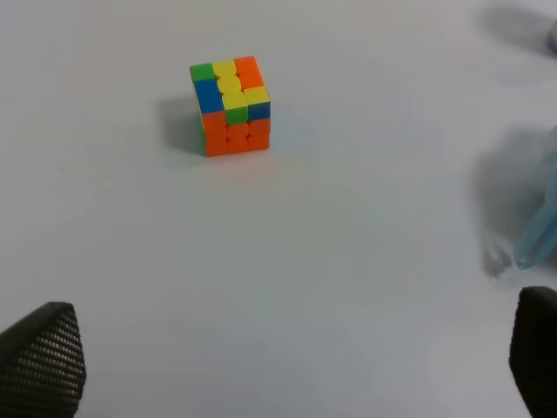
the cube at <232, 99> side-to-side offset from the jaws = left 3.8 cm
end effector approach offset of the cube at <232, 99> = 32.1 cm
